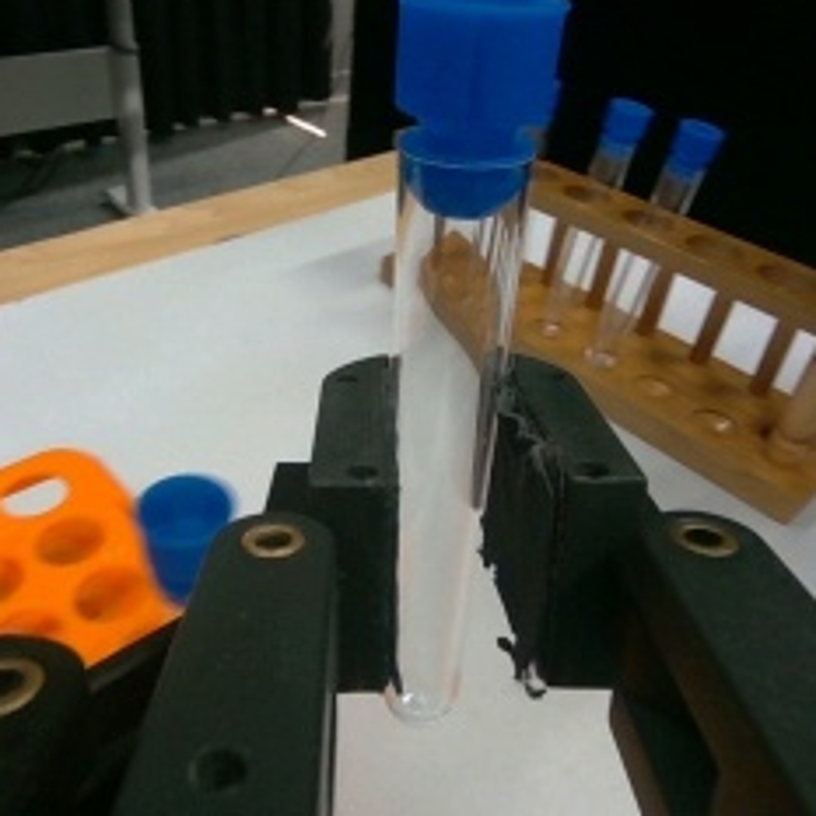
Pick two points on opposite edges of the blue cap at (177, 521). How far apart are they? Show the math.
Real size: about 1.6 cm
Edges: (154, 564), (201, 478)
Apparent size = sqrt((201 - 154)^2 + (564 - 478)^2) = 98 px
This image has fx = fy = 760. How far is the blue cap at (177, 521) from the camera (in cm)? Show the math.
Distance = focal length * real size / apparent size = 760 * 1.6 / 98 = 12.4 cm
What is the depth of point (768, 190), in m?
0.961
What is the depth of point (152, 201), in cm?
196.8
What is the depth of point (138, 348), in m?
0.361
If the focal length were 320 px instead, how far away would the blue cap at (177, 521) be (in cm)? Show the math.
Distance = focal length * real size / apparent size = 320 * 1.6 / 98 = 5.2 cm
